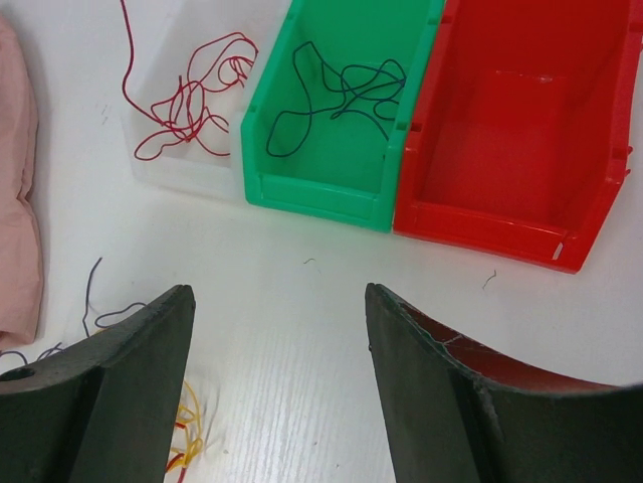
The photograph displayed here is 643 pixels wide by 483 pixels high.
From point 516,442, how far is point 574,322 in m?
0.29

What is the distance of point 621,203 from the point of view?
12.81 inches

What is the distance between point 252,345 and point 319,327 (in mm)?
56

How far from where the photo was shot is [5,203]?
41.5 centimetres

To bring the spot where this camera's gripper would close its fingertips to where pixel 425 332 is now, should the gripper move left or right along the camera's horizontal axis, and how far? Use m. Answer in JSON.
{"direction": "right", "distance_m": 0.039}

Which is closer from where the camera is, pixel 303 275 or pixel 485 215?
pixel 485 215

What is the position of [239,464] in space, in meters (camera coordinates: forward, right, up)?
(0.315, -0.061, -0.165)

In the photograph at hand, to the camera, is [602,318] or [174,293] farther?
[602,318]

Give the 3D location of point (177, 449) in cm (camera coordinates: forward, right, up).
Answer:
(32.6, -11.2, -16.1)

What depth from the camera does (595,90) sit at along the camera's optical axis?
30.8 cm

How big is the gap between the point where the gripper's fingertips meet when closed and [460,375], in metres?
0.08

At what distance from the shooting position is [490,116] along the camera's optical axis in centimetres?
36.6

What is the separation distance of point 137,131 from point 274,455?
0.947ft

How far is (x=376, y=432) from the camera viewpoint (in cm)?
30.5

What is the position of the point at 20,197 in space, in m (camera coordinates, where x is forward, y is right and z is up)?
(0.421, -0.313, 0.046)

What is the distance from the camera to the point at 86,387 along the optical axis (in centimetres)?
6.6

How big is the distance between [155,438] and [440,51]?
29.5 cm

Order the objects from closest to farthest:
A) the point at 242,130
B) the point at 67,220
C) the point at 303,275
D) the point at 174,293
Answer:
the point at 174,293 < the point at 242,130 < the point at 303,275 < the point at 67,220

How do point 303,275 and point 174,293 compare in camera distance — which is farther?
point 303,275

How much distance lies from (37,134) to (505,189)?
50.4 centimetres

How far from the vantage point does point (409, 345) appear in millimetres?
100

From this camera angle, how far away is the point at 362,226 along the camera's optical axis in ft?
1.08

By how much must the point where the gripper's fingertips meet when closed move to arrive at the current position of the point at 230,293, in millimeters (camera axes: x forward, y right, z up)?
(214, -62, -27)

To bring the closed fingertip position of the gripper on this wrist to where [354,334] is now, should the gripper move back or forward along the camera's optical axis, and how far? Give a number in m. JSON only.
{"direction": "forward", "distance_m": 0.182}

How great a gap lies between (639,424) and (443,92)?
32.3cm

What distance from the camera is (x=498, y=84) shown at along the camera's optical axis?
0.37 metres

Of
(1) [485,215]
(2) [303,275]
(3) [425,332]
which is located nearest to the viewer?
(3) [425,332]
